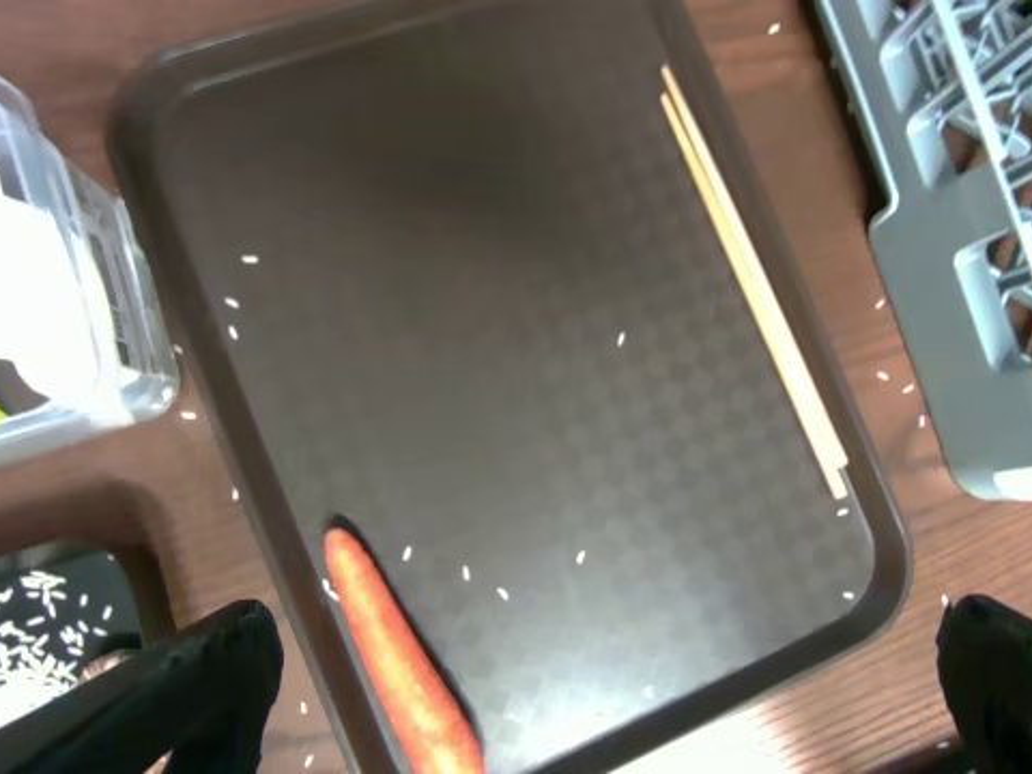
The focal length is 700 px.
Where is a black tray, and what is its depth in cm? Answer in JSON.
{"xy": [418, 149], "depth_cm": 36.1}
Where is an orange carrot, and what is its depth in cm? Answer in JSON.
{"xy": [431, 727], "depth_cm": 31.5}
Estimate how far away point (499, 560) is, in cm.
34.8
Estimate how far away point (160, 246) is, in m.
0.332
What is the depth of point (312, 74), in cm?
35.6
